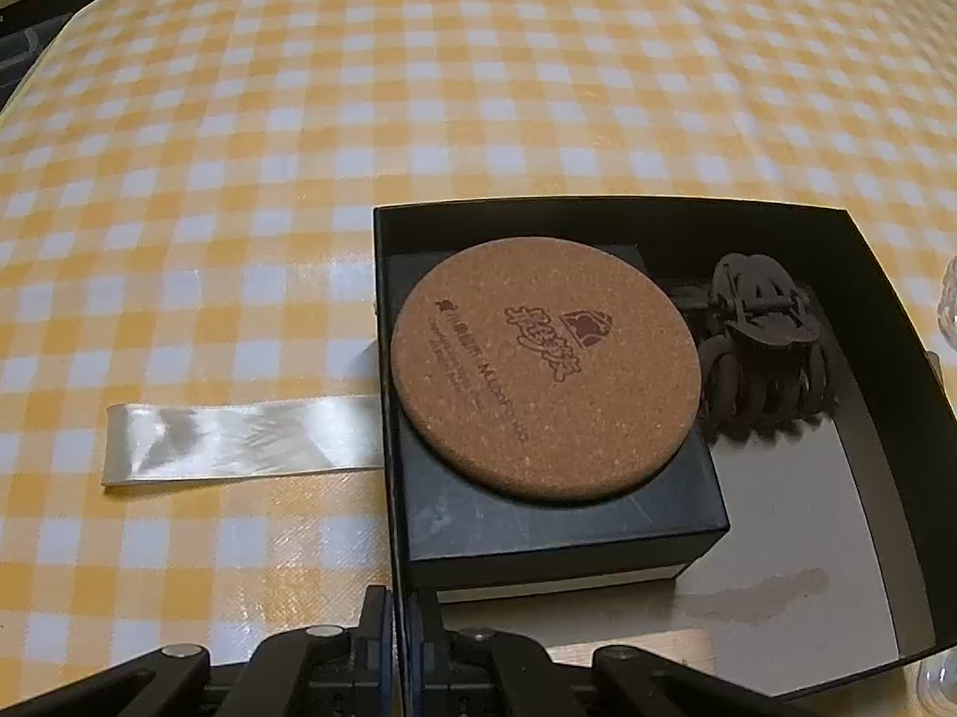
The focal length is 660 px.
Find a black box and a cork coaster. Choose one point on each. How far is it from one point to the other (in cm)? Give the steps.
Black box: at (903, 453), depth ~ 19.4 cm
Cork coaster: at (547, 369), depth ~ 19.1 cm
Difference across the image ~ 14.9 cm
Depth difference = 19.4 - 19.1 = 0.3 cm
Total distance = sqrt(difference across the image**2 + depth difference**2) = sqrt(14.9**2 + 0.3**2) = 14.9 cm
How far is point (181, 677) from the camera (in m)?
0.085
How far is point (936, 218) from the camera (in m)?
0.288
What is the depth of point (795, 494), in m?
0.226
